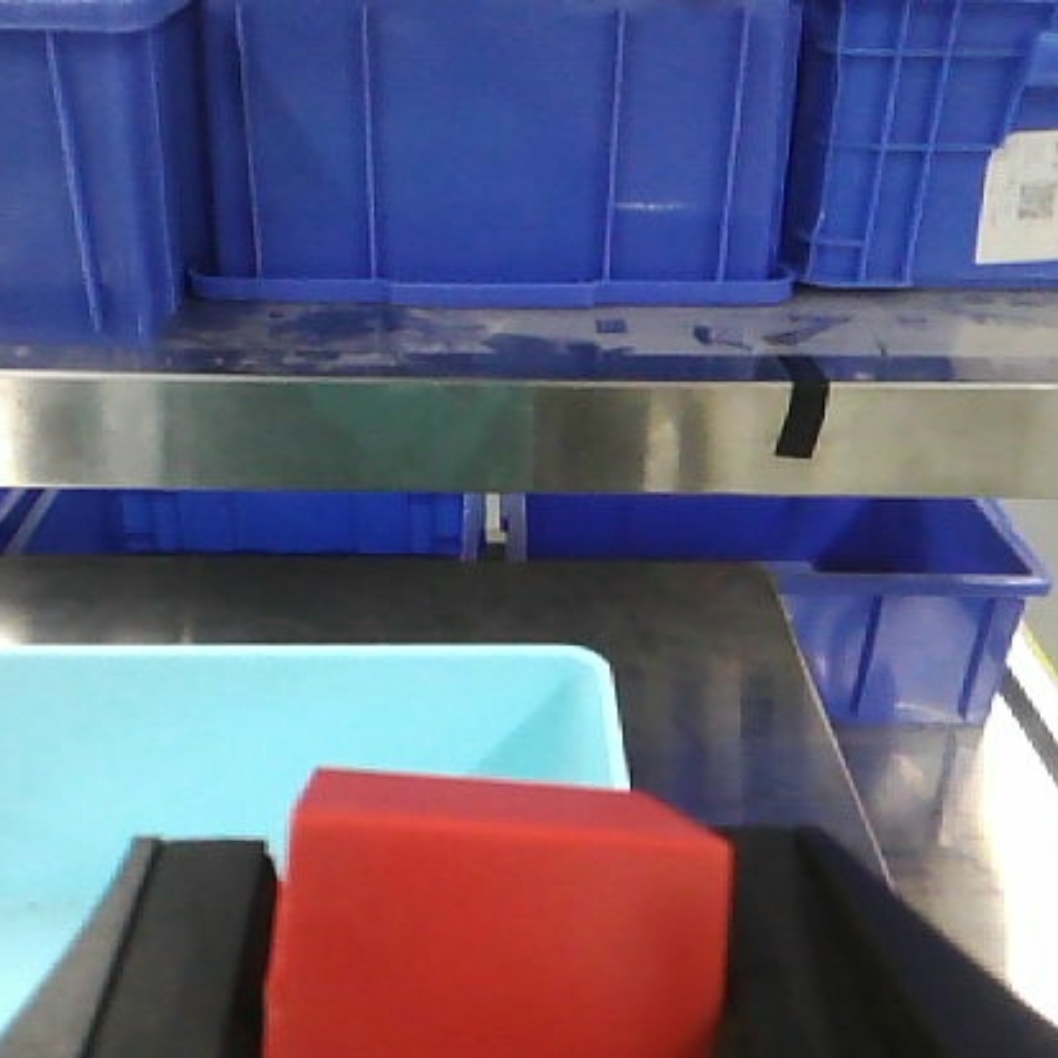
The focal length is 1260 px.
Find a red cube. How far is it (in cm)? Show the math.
Location: (493, 990)
Opposite edges: (264, 997), (722, 1024)
Span in pixels = √((722 - 264)² + (1024 - 997)²) = 459 px
True span ≈ 3.4 cm
Distance = focal length · true span / span in pixels = 1260 · 3.4 / 459 = 9.3 cm
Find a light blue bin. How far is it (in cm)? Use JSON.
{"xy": [165, 705], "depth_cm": 39.7}
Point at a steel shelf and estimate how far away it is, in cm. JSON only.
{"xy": [472, 423], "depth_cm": 59.4}
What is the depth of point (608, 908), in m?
0.09
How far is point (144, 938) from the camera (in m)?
0.09
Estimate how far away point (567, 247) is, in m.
0.74
